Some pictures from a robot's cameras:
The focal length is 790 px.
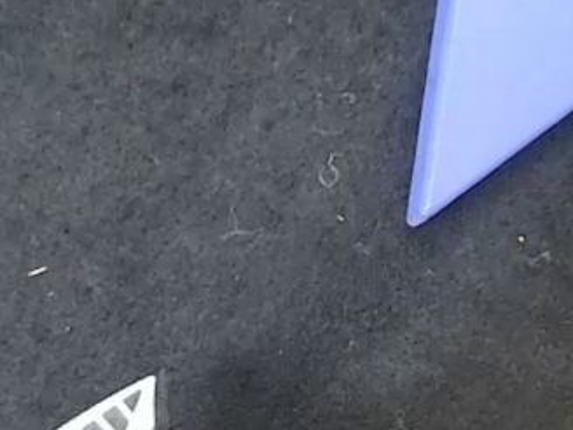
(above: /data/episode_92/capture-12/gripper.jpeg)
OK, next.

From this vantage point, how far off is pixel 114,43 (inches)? 5.4 inches.
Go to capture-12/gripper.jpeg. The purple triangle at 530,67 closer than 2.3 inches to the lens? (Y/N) N.
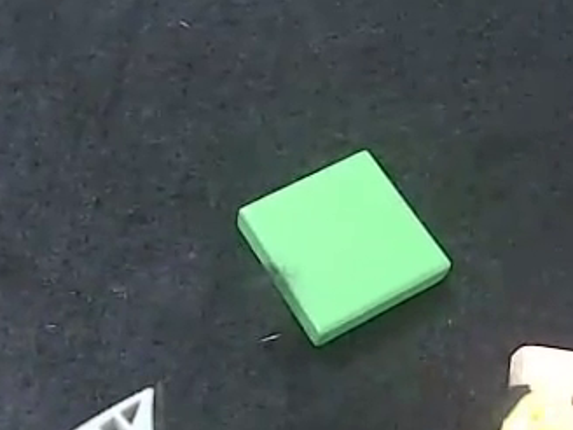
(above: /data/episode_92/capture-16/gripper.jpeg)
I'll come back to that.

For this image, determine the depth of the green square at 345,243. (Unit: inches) 6.9 inches.
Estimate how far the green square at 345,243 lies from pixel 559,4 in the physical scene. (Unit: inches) 3.8 inches.
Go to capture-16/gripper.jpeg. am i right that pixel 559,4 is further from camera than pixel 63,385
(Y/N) Y.
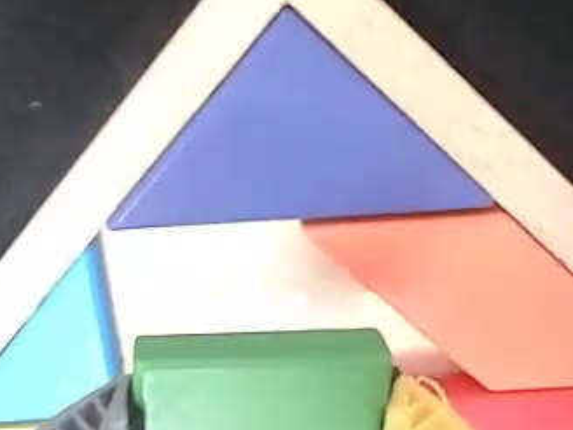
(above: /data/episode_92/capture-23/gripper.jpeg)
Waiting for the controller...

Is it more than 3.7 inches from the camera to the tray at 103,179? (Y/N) Y.
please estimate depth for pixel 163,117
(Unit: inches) 5.2 inches.
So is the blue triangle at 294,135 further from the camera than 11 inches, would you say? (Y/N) N.
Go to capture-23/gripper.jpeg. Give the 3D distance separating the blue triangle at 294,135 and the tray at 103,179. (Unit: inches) 1.3 inches.
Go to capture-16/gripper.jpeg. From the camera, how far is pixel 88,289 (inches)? 6.9 inches.
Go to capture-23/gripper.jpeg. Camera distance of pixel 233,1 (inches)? 4.9 inches.
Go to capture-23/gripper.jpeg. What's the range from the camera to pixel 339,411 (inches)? 4.5 inches.
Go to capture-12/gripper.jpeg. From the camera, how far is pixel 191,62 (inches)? 5.5 inches.
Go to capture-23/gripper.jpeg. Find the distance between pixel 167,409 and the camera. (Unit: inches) 4.3 inches.
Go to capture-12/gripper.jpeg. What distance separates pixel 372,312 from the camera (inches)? 5.5 inches.
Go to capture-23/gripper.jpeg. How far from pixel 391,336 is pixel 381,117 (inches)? 1.6 inches.
